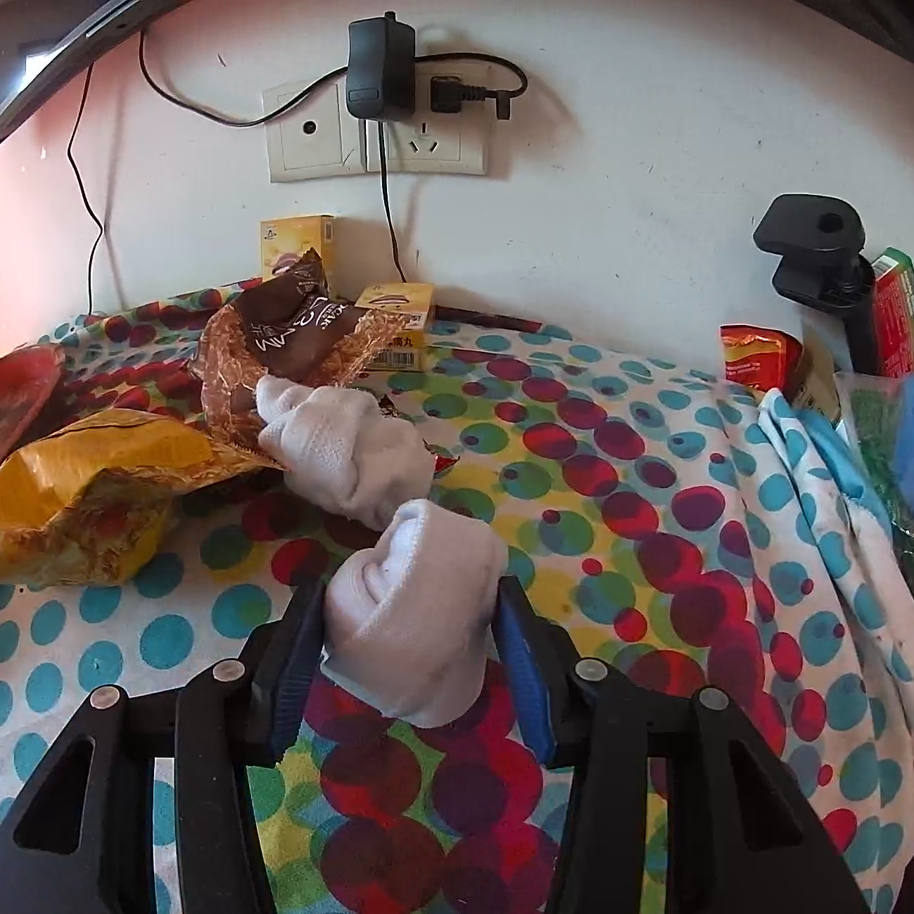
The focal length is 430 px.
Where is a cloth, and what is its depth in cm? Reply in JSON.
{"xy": [409, 607], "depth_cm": 9.7}
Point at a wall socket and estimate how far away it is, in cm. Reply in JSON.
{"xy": [314, 140], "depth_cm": 23.7}
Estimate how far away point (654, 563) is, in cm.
15.6
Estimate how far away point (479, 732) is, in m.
0.116
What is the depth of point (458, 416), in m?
0.229
